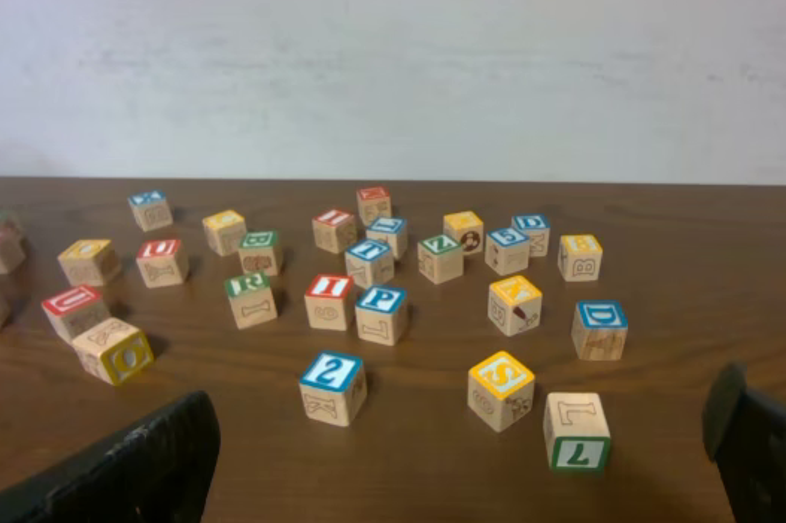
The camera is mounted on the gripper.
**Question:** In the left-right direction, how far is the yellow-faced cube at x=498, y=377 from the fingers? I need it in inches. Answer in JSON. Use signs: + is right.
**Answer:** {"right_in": 0.9}

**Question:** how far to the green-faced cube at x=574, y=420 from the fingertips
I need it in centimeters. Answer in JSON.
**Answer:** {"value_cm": 18.4}

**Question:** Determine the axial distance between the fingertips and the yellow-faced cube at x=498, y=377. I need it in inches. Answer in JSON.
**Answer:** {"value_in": 6.1}

